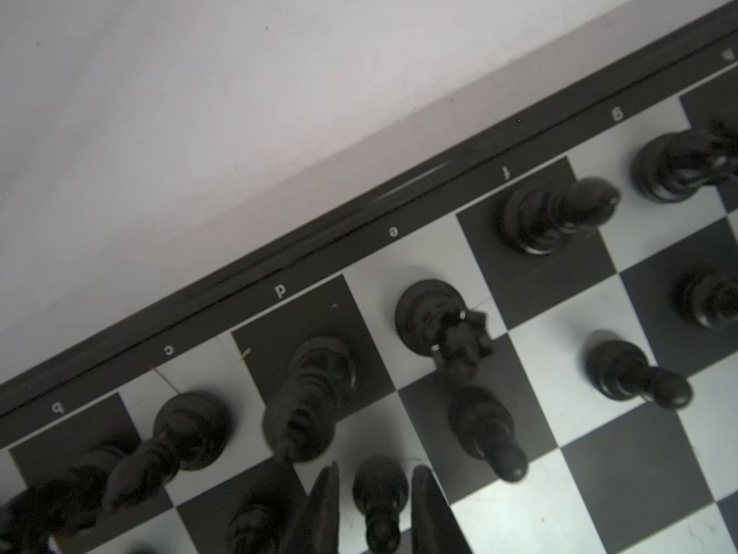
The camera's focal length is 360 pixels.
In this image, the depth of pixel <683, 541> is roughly 11 cm.
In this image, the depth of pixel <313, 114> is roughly 12 cm.
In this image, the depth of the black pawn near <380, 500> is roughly 9 cm.
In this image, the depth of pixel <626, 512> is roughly 10 cm.
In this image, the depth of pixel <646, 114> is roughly 10 cm.
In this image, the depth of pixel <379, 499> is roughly 9 cm.
